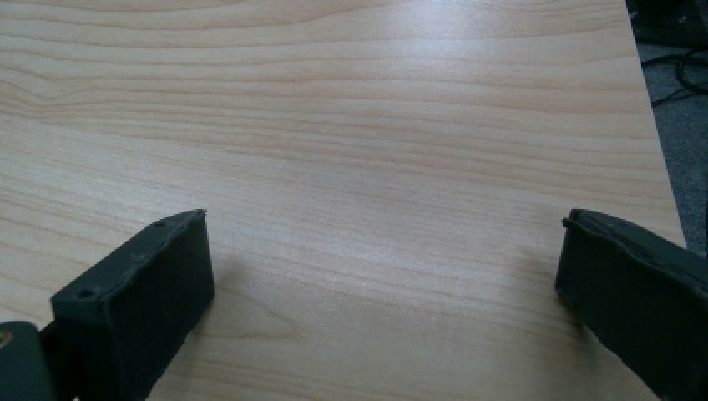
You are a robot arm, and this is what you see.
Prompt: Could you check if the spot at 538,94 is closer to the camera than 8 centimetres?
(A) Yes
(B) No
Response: B

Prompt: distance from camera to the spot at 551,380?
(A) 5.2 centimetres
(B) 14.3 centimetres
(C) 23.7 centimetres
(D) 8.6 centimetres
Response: D

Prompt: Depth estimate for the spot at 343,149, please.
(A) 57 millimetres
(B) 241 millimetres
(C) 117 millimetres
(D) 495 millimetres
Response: C

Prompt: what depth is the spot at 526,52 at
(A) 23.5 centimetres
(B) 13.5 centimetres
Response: B

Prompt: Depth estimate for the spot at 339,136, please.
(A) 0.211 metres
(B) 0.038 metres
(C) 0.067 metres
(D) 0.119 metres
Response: D

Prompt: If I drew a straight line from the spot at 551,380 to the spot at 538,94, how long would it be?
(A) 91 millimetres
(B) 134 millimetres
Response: A

